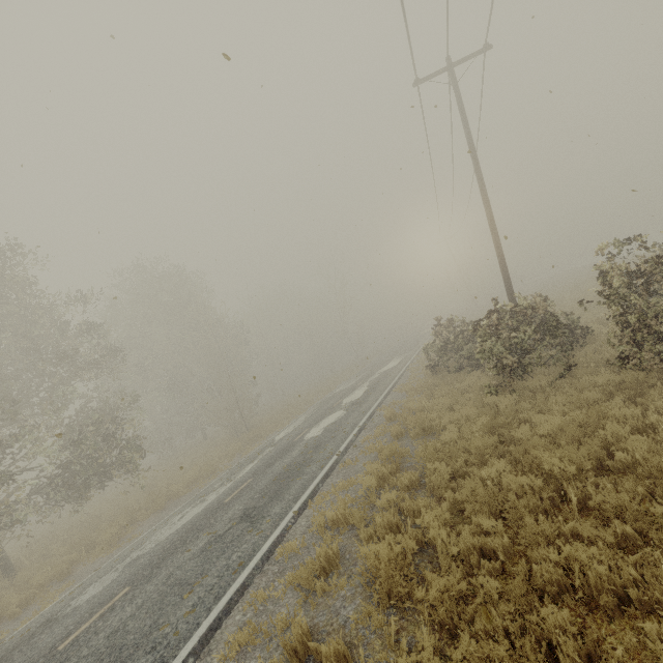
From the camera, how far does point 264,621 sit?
17.4ft

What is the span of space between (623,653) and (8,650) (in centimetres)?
1187

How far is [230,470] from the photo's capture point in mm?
15852

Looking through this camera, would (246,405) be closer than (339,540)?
No

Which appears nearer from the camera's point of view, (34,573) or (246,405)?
(34,573)

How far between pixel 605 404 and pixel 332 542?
6.19 metres

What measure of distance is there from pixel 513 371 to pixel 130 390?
1160 inches

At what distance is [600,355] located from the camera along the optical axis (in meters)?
9.50

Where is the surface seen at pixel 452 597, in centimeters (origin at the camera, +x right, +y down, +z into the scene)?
(146, 322, 402)

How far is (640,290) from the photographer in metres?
7.39

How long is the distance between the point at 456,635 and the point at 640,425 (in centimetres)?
502

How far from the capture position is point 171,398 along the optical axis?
27516mm

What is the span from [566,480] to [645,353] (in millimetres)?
3761

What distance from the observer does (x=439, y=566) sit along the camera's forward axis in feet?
16.6

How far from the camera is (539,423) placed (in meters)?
7.54

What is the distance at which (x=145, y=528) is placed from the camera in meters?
13.2

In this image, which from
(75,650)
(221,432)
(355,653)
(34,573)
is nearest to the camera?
(355,653)

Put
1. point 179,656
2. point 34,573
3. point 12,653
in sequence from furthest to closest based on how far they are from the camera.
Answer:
point 34,573, point 12,653, point 179,656

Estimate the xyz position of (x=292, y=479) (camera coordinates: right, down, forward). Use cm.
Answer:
(-125, 477, 1070)

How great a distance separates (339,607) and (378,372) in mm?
22553

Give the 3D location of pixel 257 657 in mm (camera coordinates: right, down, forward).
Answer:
(-1046, 4599, 4680)
